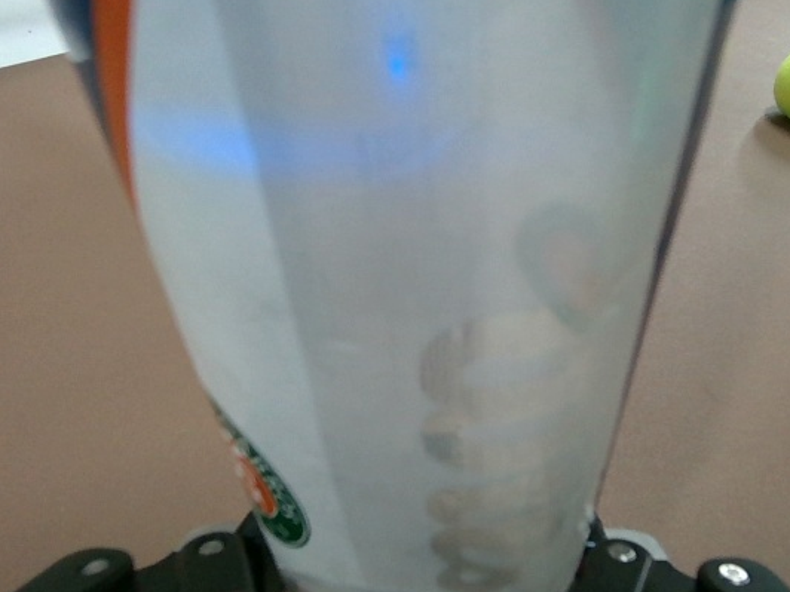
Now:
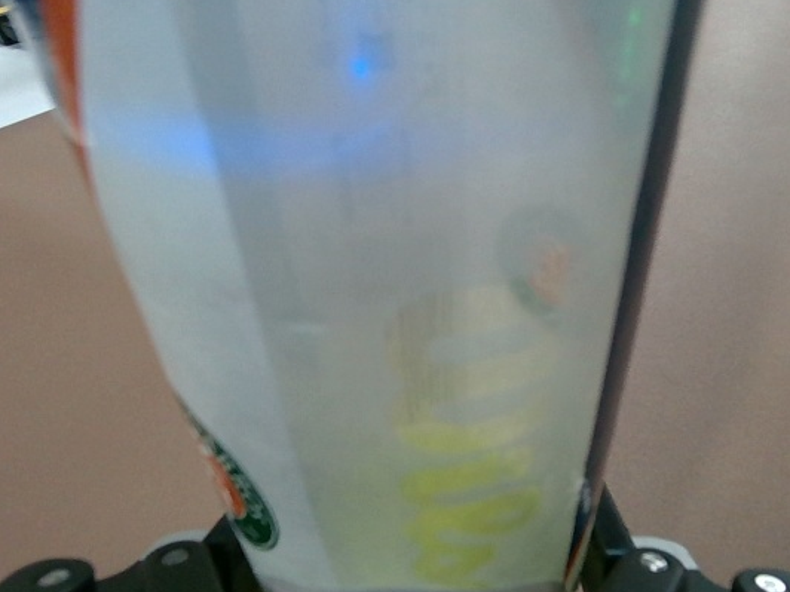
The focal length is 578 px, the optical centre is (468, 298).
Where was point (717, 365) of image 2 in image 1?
[752, 383]
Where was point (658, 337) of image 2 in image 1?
[695, 347]
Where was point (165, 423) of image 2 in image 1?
hidden
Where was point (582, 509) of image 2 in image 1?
on the gripper
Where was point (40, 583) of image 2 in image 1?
on the gripper
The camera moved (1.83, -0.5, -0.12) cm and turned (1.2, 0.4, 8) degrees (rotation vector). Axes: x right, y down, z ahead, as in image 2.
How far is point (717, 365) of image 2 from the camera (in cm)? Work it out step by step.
Match in image 1: (752, 383)
Lens distortion: small
Corrected for the turn = (752, 383) rotated by (-1.2, -0.4, -8) degrees = (758, 355)
Shift in x = 758 − 717 = 41 px
Pixels from centre = 758 − 468 = 290 px
Depth = (focal length × move right − pixels from centre × move ahead) / shift = (578 × 1.83 − 290 × (-0.12)) / 41 = (1057.74 − (-34.8)) / 41 = 1092.54 / 41 = 26.6 cm
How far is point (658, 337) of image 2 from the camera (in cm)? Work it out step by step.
Match in image 1: (695, 347)
Lens distortion: small
Corrected for the turn = (695, 347) rotated by (-1.2, -0.4, -8) degrees = (696, 327)
Shift in x = 696 − 658 = 38 px
Pixels from centre = 696 − 468 = 228 px
Depth = (focal length × move right − pixels from centre × move ahead) / shift = (578 × 1.83 − 228 × (-0.12)) / 38 = (1057.74 − (-27.36)) / 38 = 1085.1 / 38 = 28.6 cm
